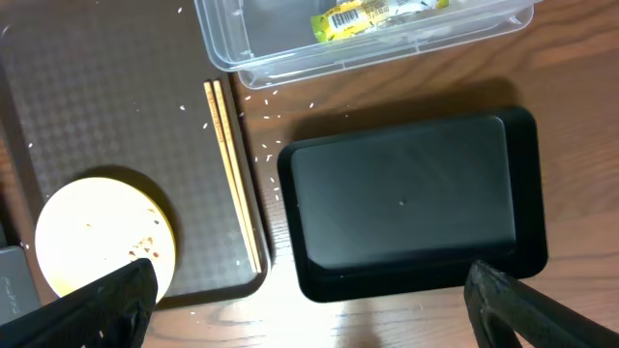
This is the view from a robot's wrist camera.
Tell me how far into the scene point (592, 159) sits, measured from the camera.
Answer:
35.0cm
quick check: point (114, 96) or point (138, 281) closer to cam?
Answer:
point (138, 281)
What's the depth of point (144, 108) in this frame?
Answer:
38.4cm
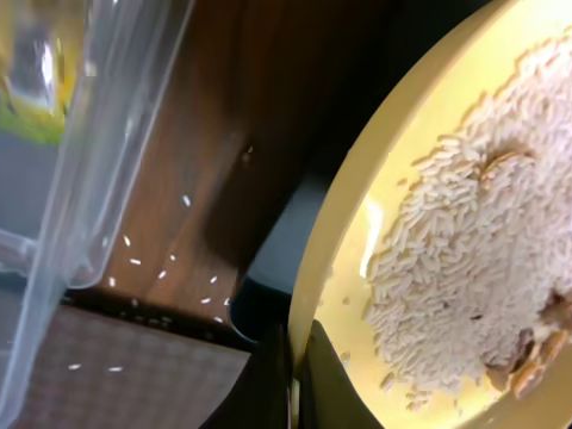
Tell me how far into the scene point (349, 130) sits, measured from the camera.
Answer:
21.1cm
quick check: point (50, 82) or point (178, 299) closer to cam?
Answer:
point (50, 82)
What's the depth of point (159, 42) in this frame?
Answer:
17.8cm
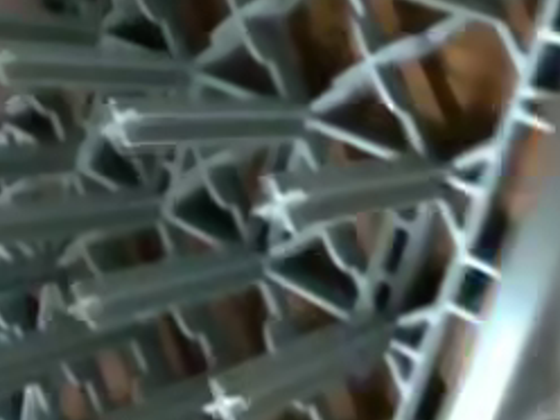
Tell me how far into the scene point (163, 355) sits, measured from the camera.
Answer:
30.6cm
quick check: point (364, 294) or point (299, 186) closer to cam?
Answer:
point (299, 186)
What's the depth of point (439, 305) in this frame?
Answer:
21.8cm
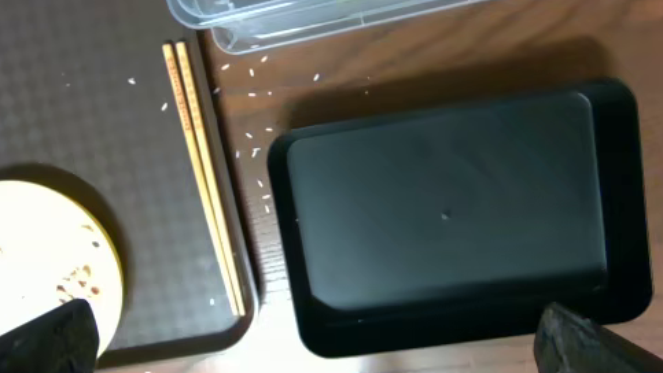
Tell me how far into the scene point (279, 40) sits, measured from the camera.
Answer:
36.0cm
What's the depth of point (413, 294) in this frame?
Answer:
38.8cm
